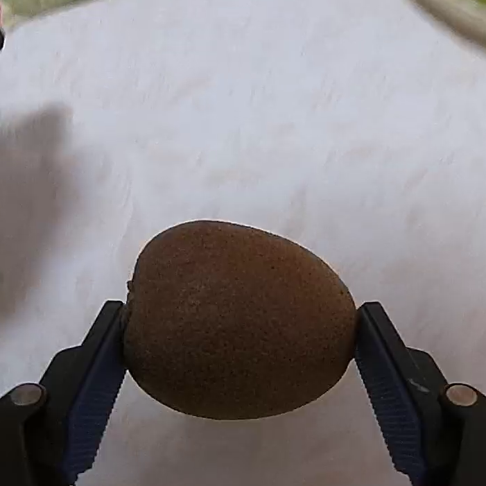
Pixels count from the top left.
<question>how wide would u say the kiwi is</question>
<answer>5.7 centimeters.</answer>
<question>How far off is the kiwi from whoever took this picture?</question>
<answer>9.3 centimeters.</answer>
